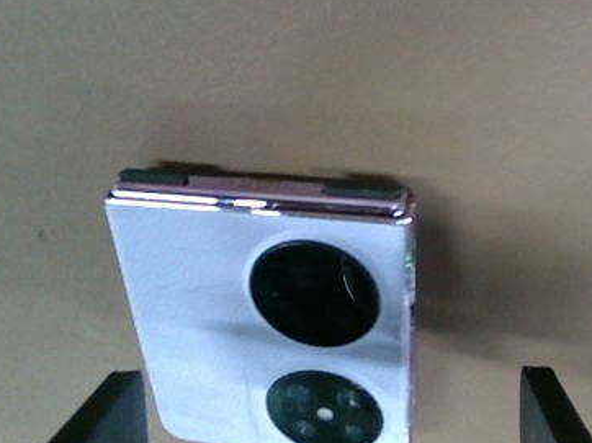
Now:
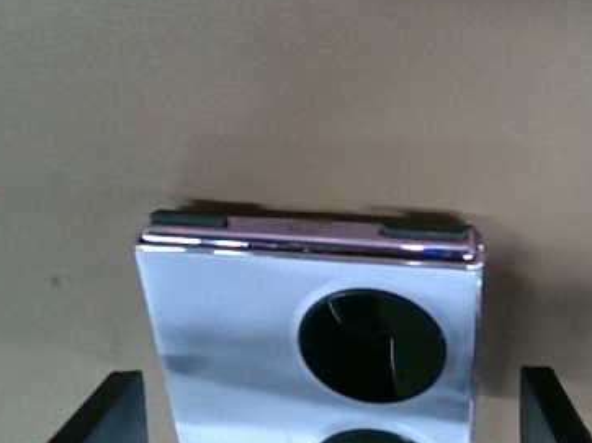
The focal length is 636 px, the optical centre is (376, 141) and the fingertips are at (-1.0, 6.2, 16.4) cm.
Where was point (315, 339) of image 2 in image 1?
[264, 287]
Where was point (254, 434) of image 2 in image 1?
[215, 374]
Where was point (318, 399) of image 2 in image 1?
[270, 342]
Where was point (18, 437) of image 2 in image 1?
[14, 378]
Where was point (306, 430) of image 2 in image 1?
[261, 372]
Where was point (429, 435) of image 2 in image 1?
[369, 378]
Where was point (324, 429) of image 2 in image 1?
[277, 370]
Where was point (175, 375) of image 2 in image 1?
[144, 318]
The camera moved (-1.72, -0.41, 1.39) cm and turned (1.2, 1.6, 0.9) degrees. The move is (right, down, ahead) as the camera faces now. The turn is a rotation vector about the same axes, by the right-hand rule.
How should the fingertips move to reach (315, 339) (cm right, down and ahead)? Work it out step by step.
Match in image 1: (264, 287)
Lens distortion: small
Corrected for the turn = (264, 287) rotated by (-1.2, -1.6, -0.9) degrees = (247, 304)
Disparity in x = 247 - 315 = -68 px
Pixels from centre = 247 - 376 = -129 px
Depth = (focal length * move right - pixels from centre * move ahead) / disparity = (636 * (-1.72) - (-129) * 1.39) / (-68) = (-1093.92 - (-179.31)) / (-68) = -914.61 / (-68) = 13.5 cm
Right of the camera = (x - centre x) * depth / focal length = (315 - 376) * 13.5 / 636 = -1.3 cm
Down from the camera = (y - centre y) * depth / focal length = (339 - 141) * 13.5 / 636 = 4.2 cm
From the fingertips = (right, down, depth) - fingertips = (-1.3, 4.2, 13.5) - (-1.0, 6.2, 16.4) = (-0.3, -2.0, -2.9) cm
Between the fingers? no
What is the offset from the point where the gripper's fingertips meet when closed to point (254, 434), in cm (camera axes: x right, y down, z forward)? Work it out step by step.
Match in image 1: (215, 374)
Lens distortion: small
Corrected for the turn = (215, 374) rotated by (-1.2, -1.6, -0.9) degrees = (198, 394)
Disparity in x = 198 - 254 = -56 px
Pixels from centre = 198 - 376 = -178 px
Depth = (focal length * move right - pixels from centre * move ahead) / disparity = (636 * (-1.72) - (-178) * 1.39) / (-56) = (-1093.92 - (-247.42)) / (-56) = -846.5 / (-56) = 15.1 cm
Right of the camera = (x - centre x) * depth / focal length = (254 - 376) * 15.1 / 636 = -2.9 cm
Down from the camera = (y - centre y) * depth / focal length = (434 - 141) * 15.1 / 636 = 7.0 cm
From the fingertips = (right, down, depth) - fingertips = (-2.9, 7.0, 15.1) - (-1.0, 6.2, 16.4) = (-1.9, 0.8, -1.3) cm
Between the fingers? yes
